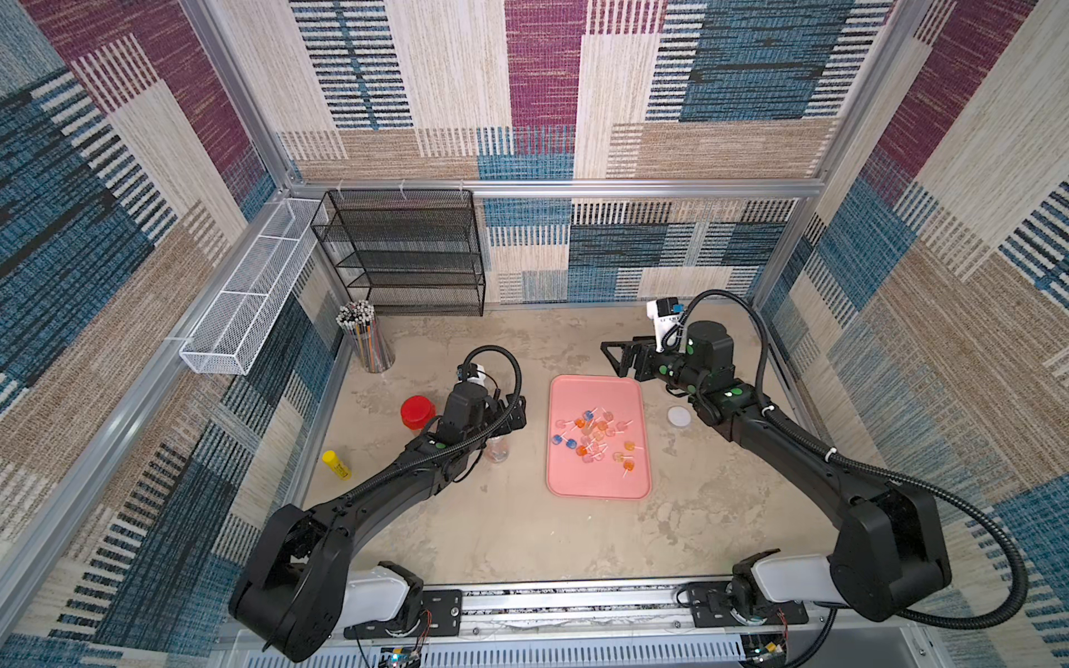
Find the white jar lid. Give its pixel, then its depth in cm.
(677, 416), 99.8 cm
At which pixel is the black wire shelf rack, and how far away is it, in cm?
(403, 252), 112.5 cm
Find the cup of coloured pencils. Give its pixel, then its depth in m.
(359, 317), 0.959 m
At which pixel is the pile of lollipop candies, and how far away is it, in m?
(594, 435), 0.968 m
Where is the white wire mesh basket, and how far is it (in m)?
(284, 240), 0.892 m
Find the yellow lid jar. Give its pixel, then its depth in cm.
(330, 457), 84.6 cm
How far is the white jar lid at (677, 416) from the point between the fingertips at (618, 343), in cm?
29.9
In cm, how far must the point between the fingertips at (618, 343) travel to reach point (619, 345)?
8.4
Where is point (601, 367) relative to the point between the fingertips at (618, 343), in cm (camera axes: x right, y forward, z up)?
0.8, 27.5, -6.1
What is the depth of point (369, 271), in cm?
114.7
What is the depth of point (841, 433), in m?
0.944
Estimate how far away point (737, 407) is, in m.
0.597
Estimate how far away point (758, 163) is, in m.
0.949
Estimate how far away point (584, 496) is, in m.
0.864
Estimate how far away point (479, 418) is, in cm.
69.4
